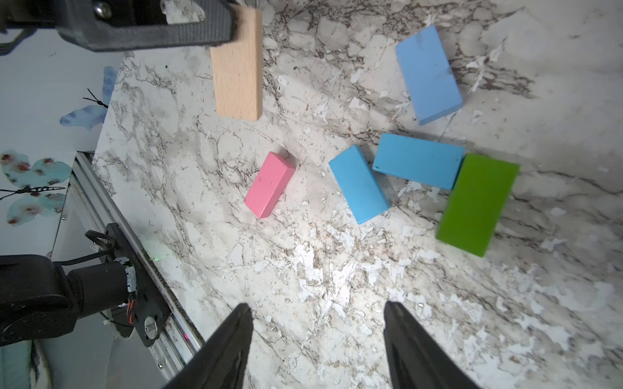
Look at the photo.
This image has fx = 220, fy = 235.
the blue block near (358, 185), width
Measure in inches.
1.2
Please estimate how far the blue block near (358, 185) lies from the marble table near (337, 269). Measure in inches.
3.0
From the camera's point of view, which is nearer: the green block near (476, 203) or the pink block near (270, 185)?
green block
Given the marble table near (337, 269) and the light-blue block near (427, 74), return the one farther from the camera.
marble table
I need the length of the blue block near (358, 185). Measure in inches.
2.3
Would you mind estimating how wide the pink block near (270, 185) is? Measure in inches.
1.3
